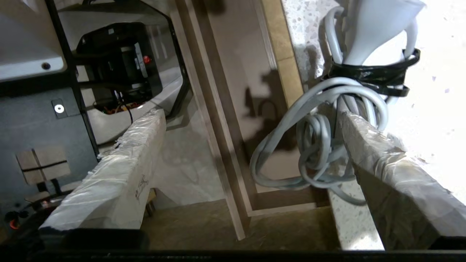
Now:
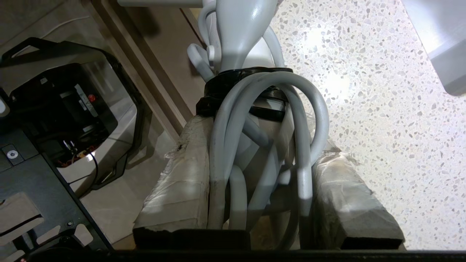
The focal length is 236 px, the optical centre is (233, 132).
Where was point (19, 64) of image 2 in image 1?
[94, 12]
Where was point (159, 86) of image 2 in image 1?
[207, 68]
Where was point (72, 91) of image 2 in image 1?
[131, 48]
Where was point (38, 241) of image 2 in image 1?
[62, 189]
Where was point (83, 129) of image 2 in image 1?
[132, 85]
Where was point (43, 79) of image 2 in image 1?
[110, 30]
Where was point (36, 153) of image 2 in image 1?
[78, 113]
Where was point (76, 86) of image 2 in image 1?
[136, 44]
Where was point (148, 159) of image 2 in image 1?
[182, 128]
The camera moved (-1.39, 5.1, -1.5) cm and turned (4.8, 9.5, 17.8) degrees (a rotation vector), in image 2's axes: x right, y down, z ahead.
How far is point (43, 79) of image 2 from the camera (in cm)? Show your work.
In image 1: (110, 30)
Lens distortion: small
Without the rotation = (110, 30) rotated by (-4.8, -9.5, -17.8) degrees = (34, 94)
Shift in y = 94 - 79 = 15 px
Pixels from centre = 94 - 132 = -38 px
Depth = (focal length * move down - pixels from centre * move ahead) / shift = (236 * 5.1 - (-38) * (-1.5)) / 15 = (1203.6 - 57) / 15 = 1146.6 / 15 = 76.4 cm
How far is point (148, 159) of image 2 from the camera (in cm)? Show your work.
In image 1: (182, 128)
Lens distortion: small
Without the rotation = (182, 128) rotated by (-4.8, -9.5, -17.8) degrees = (144, 171)
Shift in y = 171 - 159 = 12 px
Pixels from centre = 171 - 132 = 39 px
Depth = (focal length * move down - pixels from centre * move ahead) / shift = (236 * 5.1 - 39 * (-1.5)) / 12 = (1203.6 - (-58.5)) / 12 = 1262.1 / 12 = 105.2 cm
